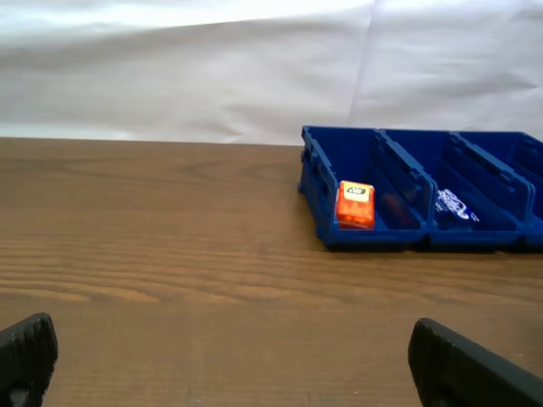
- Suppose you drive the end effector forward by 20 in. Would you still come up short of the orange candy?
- nope
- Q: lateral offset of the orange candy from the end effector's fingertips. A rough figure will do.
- 5 in right
